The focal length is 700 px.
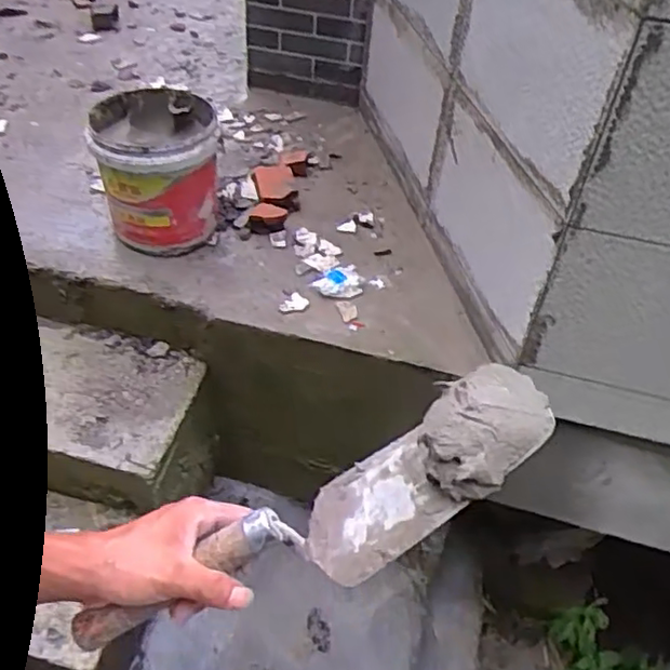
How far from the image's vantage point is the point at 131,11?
248.7 cm

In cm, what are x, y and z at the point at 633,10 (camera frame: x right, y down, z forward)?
(41.8, -45.5, 98.3)

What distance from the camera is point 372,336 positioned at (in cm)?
150.7

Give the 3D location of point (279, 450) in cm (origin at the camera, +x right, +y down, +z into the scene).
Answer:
(-13.5, 28.0, 171.0)

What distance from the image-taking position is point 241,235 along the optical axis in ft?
5.580

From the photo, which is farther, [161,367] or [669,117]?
[161,367]

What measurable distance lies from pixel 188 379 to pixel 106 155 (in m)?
0.490

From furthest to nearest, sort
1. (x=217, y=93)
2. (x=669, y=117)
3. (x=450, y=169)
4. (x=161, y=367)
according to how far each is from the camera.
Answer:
(x=217, y=93)
(x=450, y=169)
(x=161, y=367)
(x=669, y=117)

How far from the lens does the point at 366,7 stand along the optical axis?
91.66 inches

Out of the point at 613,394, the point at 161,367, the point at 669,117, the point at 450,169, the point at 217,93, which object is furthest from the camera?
the point at 217,93

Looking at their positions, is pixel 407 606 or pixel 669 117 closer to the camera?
pixel 669 117

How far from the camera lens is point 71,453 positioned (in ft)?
4.365

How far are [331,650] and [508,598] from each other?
3.907 ft

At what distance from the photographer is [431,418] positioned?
1.652 feet

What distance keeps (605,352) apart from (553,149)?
1.271 ft

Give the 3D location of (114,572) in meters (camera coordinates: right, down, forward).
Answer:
(-0.153, 0.164, 0.486)

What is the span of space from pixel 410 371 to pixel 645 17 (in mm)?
768

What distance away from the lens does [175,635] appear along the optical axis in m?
1.608

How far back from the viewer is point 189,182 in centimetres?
146.7

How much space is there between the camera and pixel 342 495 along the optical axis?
567 millimetres

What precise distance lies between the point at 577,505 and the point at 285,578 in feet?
2.398

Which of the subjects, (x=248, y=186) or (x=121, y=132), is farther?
(x=248, y=186)

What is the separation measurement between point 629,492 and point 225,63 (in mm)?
1828
